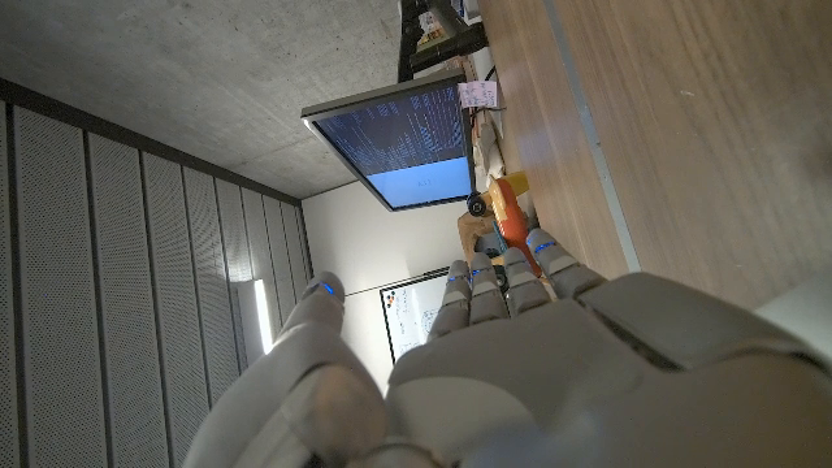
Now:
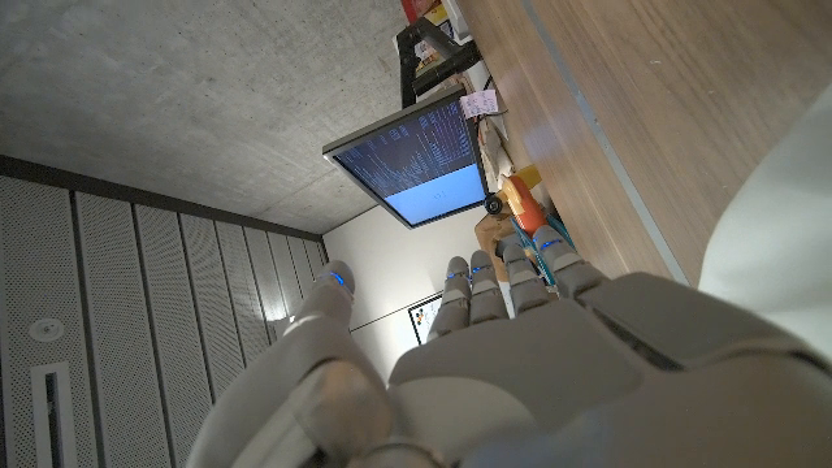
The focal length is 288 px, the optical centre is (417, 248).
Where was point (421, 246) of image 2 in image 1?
[401, 230]
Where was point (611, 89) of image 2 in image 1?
[624, 112]
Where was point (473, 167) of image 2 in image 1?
[463, 159]
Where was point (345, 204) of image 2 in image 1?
[328, 172]
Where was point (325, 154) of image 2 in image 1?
[305, 117]
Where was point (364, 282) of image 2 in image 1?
[339, 258]
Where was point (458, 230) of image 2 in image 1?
[439, 221]
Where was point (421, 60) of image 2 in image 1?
[425, 33]
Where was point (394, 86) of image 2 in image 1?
[394, 56]
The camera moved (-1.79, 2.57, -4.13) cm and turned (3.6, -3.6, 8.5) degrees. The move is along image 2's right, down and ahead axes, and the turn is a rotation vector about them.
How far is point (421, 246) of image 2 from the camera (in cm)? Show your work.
Same point in image 1: (401, 230)
Lens distortion: small
Corrected for the turn = (401, 230) rotated by (-3.6, 3.6, -8.5) degrees = (418, 249)
Shift in x = 418 − 421 = -3 px, too small to triangulate
Depth ≈ 239.6 cm
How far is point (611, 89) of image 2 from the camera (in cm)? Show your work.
Same point in image 1: (624, 112)
Lens distortion: small, but non-square pixels can throw off triangulation
Depth ≈ 23.8 cm
